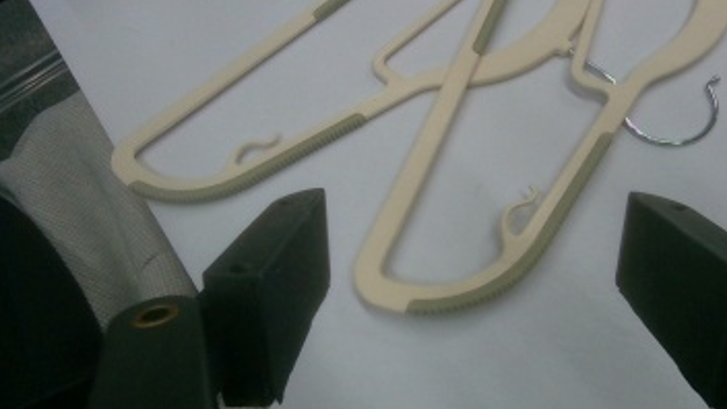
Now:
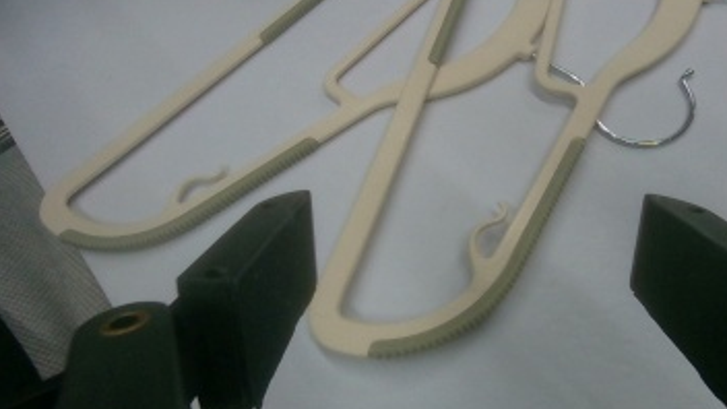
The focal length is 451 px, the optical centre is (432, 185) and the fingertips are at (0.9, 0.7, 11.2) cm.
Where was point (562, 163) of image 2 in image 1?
[590, 155]
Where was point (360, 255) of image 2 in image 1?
[401, 223]
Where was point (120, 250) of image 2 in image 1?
[185, 203]
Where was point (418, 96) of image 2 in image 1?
[460, 82]
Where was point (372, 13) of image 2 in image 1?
out of view
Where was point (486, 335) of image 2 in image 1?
[510, 302]
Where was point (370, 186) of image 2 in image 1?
[413, 162]
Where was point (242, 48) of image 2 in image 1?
[297, 23]
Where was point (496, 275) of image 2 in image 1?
[524, 251]
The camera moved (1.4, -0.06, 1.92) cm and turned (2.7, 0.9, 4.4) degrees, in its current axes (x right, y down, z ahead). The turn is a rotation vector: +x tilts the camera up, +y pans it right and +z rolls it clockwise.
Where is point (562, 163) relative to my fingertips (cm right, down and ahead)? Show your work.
In image 1: (590, 155)
Lens distortion: small
Corrected for the turn = (590, 155) rotated by (-2.7, -0.9, -4.4) degrees = (580, 165)
Disparity in x = 580 - 562 = 18 px
Pixels from centre = 580 - 432 = 148 px
Depth = (focal length * move right - pixels from centre * move ahead) / disparity = (451 * 1.4 - 148 * 1.92) / 18 = (631.4 - 284.16) / 18 = 347.24 / 18 = 19.3 cm
Right of the camera = (x - centre x) * depth / focal length = (562 - 432) * 19.3 / 451 = 5.6 cm
Down from the camera = (y - centre y) * depth / focal length = (163 - 185) * 19.3 / 451 = -0.9 cm
Offset = (right, down, depth) - fingertips = (5.6, -0.9, 19.3) - (0.9, 0.7, 11.2) = (4.7, -1.6, 8.1) cm
If I closed now, would that point be between the fingertips? no
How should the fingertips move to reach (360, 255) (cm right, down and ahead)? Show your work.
In image 1: (401, 223)
Lens distortion: small
Corrected for the turn = (401, 223) rotated by (-2.7, -0.9, -4.4) degrees = (398, 247)
Disparity in x = 398 - 360 = 38 px
Pixels from centre = 398 - 432 = -34 px
Depth = (focal length * move right - pixels from centre * move ahead) / disparity = (451 * 1.4 - (-34) * 1.92) / 38 = (631.4 - (-65.28)) / 38 = 696.68 / 38 = 18.3 cm
Right of the camera = (x - centre x) * depth / focal length = (360 - 432) * 18.3 / 451 = -2.9 cm
Down from the camera = (y - centre y) * depth / focal length = (255 - 185) * 18.3 / 451 = 2.8 cm
Offset = (right, down, depth) - fingertips = (-2.9, 2.8, 18.3) - (0.9, 0.7, 11.2) = (-3.8, 2.1, 7.1) cm
If I closed now, would that point be between the fingertips? no
